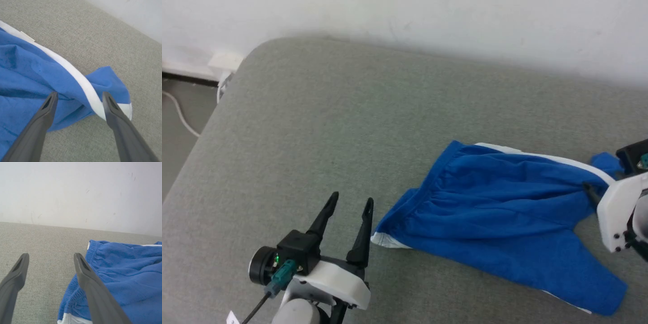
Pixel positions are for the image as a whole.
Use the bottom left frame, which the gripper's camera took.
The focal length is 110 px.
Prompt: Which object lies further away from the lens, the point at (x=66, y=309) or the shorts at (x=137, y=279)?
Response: The shorts at (x=137, y=279)

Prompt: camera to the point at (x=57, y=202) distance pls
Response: 48.9 cm

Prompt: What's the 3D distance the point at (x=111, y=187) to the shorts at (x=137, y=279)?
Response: 41.5 cm

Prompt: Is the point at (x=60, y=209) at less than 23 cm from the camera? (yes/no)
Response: No

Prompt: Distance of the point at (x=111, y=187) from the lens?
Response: 50.3 cm

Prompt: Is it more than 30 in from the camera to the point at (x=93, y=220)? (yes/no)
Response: No

